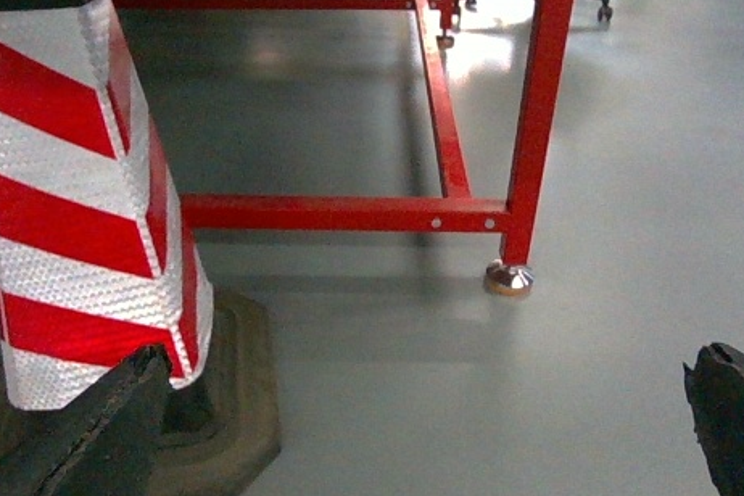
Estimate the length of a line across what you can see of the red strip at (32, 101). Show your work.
True size ≈ 5.4 cm
Opposite edges: (22, 121), (49, 70)
Size in the image = √((49 - 22)² + (121 - 70)²) = 58 px
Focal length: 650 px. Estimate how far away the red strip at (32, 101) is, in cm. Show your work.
Distance from the camera = focal length × true size / size in the image = 650 × 5.4 / 58 = 60.5 cm
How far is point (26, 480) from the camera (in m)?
0.072
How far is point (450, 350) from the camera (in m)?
0.949
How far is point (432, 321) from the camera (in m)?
1.003
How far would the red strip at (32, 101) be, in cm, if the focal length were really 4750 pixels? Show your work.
Distance from the camera = focal length × true size / size in the image = 4750 × 5.4 / 58 = 442.2 cm
